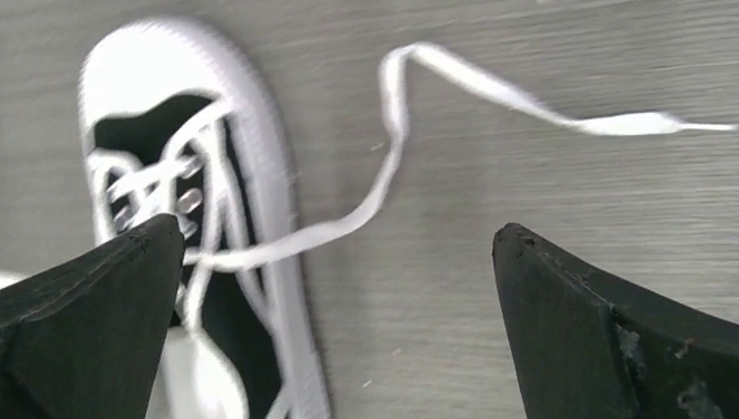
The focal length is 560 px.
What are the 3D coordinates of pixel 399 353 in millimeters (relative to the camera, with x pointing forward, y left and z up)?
(284, -15, -71)

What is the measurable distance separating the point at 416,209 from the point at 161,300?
159 millimetres

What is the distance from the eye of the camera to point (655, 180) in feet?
0.81

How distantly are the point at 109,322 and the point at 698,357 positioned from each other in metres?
0.10

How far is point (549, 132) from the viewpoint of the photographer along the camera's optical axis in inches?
10.12

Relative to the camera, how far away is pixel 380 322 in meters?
0.28

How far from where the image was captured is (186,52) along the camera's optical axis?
0.26 m

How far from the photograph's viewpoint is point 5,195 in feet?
1.11

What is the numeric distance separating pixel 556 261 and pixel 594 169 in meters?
0.15

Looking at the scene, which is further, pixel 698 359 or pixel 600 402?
pixel 600 402

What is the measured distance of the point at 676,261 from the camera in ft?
0.82

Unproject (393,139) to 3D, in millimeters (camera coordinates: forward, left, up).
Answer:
(275, -12, 35)

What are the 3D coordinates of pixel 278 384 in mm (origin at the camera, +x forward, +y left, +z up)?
(260, 42, -79)

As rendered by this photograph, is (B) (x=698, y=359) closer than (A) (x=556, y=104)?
Yes

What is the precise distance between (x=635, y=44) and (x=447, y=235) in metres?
0.12

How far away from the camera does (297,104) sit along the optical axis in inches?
11.24

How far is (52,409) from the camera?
86 millimetres

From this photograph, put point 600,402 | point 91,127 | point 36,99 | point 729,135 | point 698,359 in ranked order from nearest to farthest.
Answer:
point 698,359 → point 600,402 → point 729,135 → point 91,127 → point 36,99

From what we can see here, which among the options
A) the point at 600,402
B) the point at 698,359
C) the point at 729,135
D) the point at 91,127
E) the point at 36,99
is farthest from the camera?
the point at 36,99

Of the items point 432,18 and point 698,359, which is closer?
point 698,359

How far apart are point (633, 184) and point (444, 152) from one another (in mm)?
84

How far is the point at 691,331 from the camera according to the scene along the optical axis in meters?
0.08

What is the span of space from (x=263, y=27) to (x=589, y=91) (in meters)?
0.16
